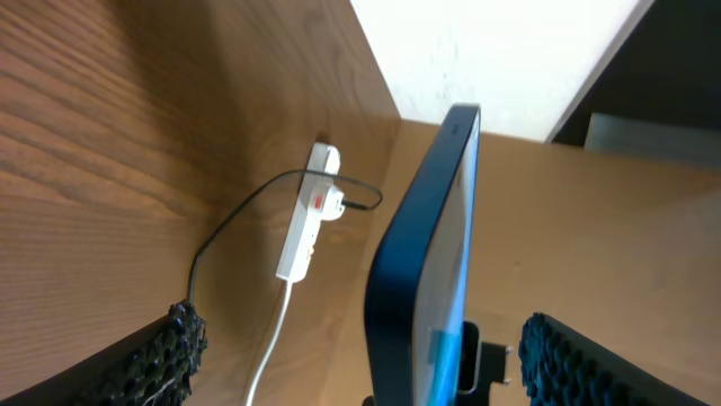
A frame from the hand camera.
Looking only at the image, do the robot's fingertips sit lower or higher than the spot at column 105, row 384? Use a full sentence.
In the image, the robot's fingertips appear higher than the spot at column 105, row 384.
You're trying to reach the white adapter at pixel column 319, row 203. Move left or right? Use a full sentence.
With the gripper as reference, the white adapter at pixel column 319, row 203 sits to the left.
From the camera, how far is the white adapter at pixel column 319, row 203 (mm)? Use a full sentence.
The camera is separated from the white adapter at pixel column 319, row 203 by 507 millimeters.
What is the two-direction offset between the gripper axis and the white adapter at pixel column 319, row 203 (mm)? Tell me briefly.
Move 61 millimeters to the left and 151 millimeters down.
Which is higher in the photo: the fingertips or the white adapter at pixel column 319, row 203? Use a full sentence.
In the photo, the white adapter at pixel column 319, row 203 appears higher than the fingertips.
